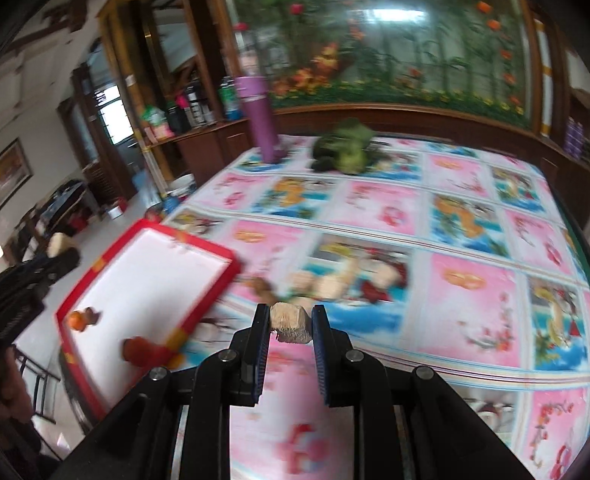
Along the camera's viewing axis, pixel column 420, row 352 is 16.6 cm out.
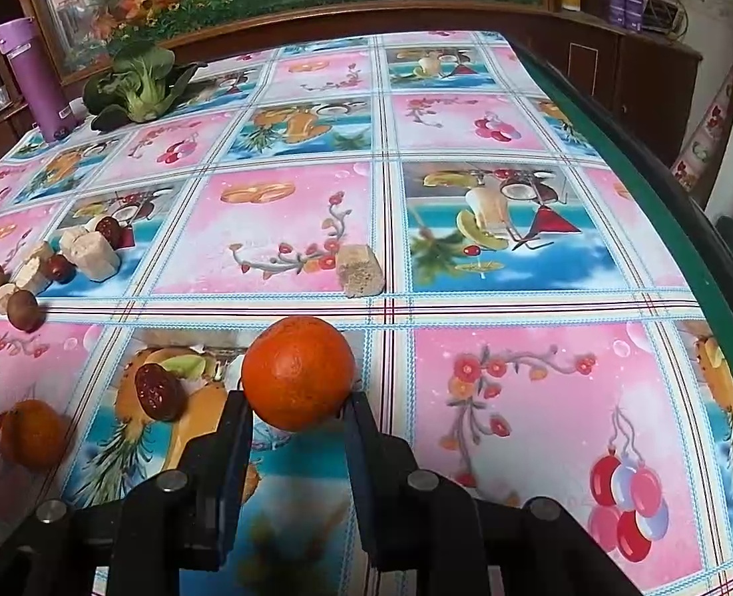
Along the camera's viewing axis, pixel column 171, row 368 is 17.5 cm out.
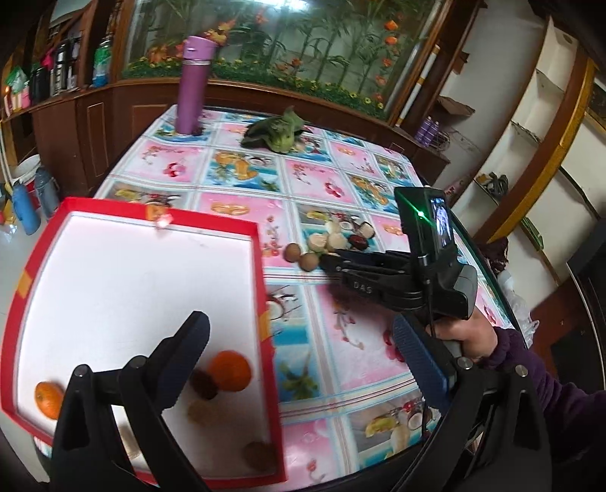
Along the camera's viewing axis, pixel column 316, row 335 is 22.5 cm out.
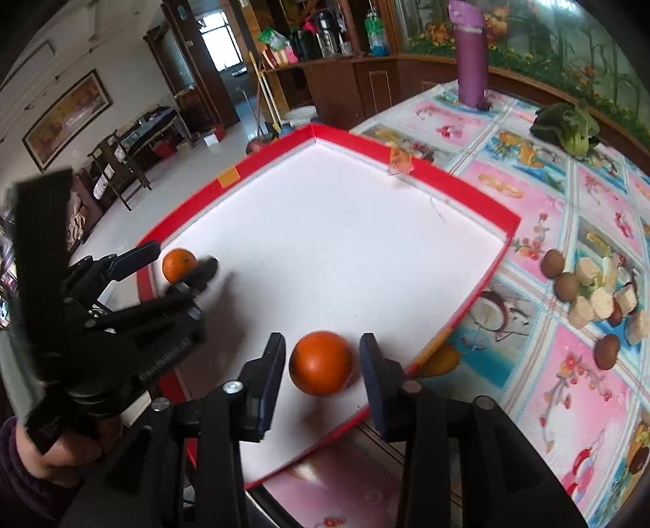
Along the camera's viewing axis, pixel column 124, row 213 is 232.5 cm out.
